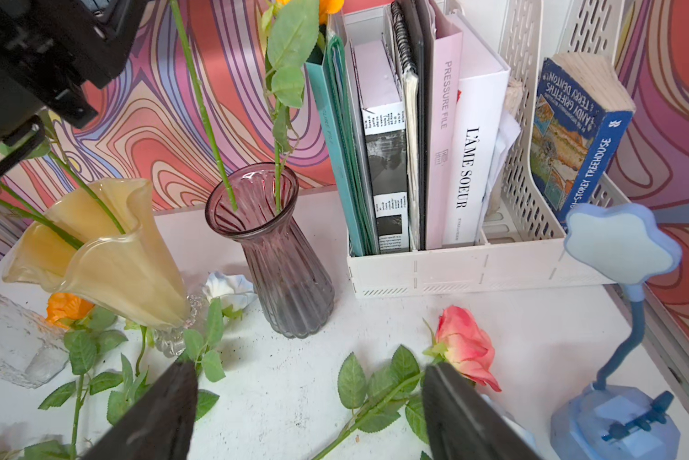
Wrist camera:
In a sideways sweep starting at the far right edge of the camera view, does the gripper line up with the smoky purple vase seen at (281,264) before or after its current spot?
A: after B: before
A: after

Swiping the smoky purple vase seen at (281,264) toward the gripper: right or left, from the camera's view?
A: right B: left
A: right

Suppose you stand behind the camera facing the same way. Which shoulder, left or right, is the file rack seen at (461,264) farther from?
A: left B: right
A: left

